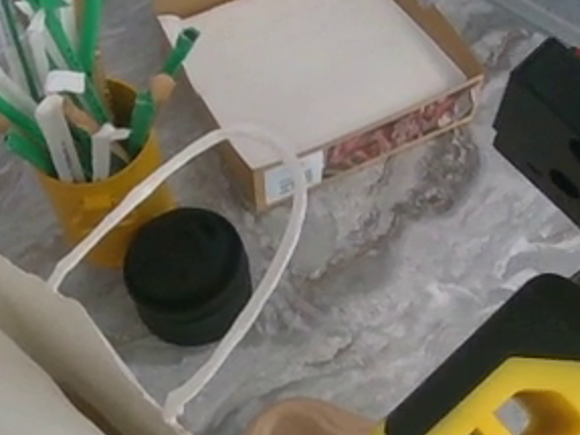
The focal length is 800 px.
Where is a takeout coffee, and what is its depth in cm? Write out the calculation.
Location: (186, 276)
Endpoints: (134, 302), (245, 251)
Apparent size = √((245 − 134)² + (302 − 251)²) = 122 px
Actual size ≈ 8.4 cm
Distance from the camera = focal length × actual size / apparent size = 800 × 8.4 / 122 = 55.1 cm
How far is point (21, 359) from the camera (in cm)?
36.5
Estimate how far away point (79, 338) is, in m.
0.324
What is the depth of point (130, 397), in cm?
31.5
